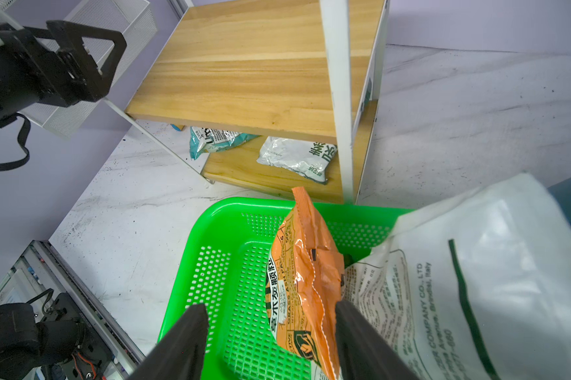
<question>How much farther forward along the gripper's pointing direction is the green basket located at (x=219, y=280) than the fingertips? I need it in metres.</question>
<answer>0.189</answer>
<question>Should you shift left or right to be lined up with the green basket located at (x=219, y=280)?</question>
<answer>left</answer>
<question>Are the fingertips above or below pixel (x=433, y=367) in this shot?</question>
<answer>above</answer>
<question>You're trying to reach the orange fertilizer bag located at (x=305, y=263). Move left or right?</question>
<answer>right</answer>
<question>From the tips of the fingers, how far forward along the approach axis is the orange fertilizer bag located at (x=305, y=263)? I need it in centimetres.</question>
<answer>8.3</answer>
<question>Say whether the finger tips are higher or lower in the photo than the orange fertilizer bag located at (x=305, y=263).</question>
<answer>lower</answer>
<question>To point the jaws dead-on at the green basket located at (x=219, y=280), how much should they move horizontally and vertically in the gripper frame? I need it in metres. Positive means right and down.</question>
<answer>-0.077, 0.188</answer>
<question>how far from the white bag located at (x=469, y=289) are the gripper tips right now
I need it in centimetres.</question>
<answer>8.6</answer>
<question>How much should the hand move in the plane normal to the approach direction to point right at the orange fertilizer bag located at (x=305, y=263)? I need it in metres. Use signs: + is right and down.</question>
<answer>0.032, 0.053</answer>
